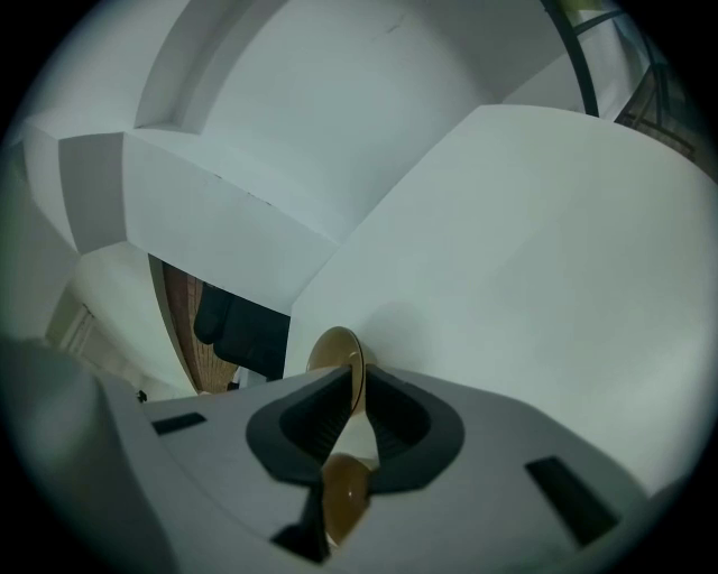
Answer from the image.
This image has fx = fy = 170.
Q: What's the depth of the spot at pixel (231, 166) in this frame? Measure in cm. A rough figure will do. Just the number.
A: 28
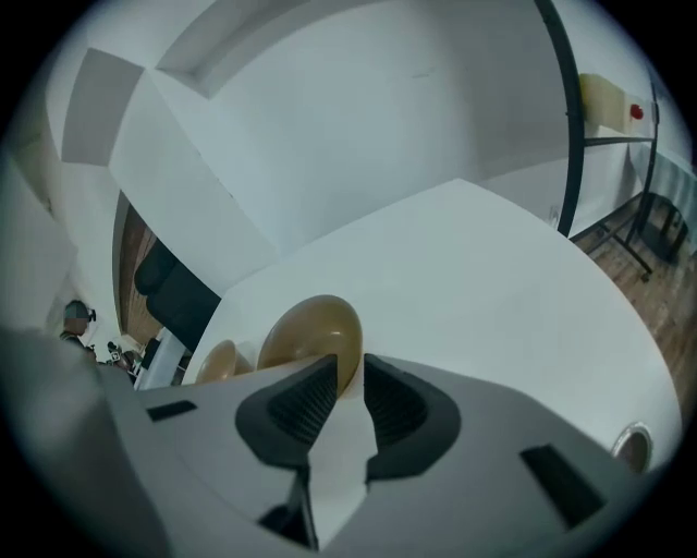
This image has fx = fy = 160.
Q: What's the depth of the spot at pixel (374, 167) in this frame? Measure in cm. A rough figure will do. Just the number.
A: 44
